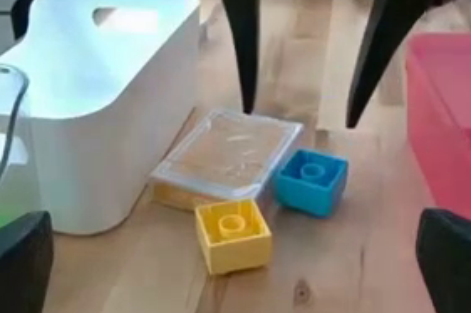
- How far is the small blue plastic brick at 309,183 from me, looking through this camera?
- 30.0 cm
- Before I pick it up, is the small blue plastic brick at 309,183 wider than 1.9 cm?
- yes
